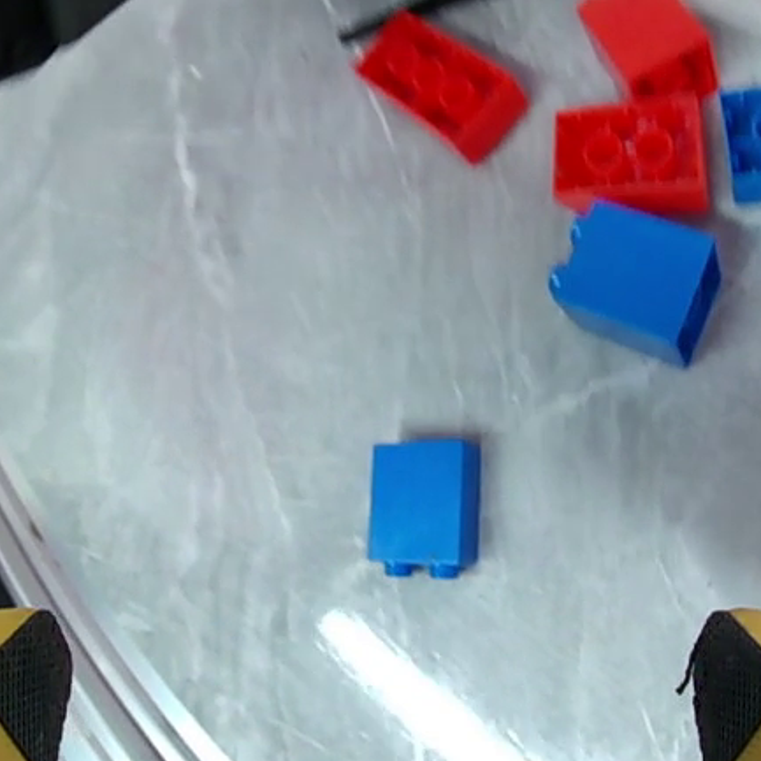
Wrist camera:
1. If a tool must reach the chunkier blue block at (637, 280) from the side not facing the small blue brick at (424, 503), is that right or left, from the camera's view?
right
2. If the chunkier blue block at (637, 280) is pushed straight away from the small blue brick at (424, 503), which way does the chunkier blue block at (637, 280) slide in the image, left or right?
right
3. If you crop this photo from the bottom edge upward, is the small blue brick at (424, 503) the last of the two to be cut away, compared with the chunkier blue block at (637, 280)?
no
